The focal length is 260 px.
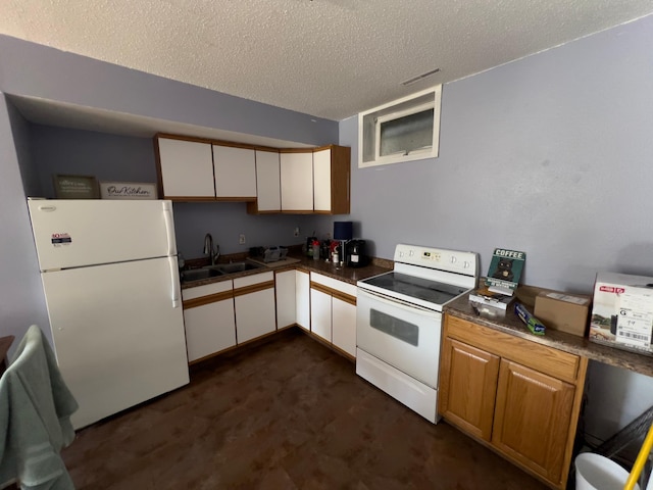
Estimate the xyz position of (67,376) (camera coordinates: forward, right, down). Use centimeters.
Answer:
(167, -167, 85)

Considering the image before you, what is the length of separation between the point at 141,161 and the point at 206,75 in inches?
43.2

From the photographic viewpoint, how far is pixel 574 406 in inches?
48.6

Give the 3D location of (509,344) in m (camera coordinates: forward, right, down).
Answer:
(1.41, 1.00, 0.55)

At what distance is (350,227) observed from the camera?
2826 millimetres

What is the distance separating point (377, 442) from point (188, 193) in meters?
2.44

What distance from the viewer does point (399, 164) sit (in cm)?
240

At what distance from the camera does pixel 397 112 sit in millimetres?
2449

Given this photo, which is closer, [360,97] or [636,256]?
[636,256]

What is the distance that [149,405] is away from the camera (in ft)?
6.50

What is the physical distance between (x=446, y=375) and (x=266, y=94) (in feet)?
8.25

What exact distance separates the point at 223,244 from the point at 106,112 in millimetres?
1521

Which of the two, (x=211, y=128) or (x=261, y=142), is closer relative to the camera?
(x=211, y=128)

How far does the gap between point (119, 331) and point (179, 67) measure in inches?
72.5

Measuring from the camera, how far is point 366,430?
176 cm

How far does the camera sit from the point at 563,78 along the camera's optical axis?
151 centimetres

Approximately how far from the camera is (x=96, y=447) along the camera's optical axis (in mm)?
1638

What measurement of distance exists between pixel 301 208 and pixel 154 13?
195cm

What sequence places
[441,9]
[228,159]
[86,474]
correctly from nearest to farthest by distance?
1. [441,9]
2. [86,474]
3. [228,159]

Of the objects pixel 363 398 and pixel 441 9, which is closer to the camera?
pixel 441 9

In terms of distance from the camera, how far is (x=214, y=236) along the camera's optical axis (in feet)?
9.36

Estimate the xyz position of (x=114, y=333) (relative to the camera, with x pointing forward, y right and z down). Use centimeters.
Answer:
(179, -147, 61)

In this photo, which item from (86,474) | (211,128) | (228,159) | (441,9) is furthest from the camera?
(228,159)
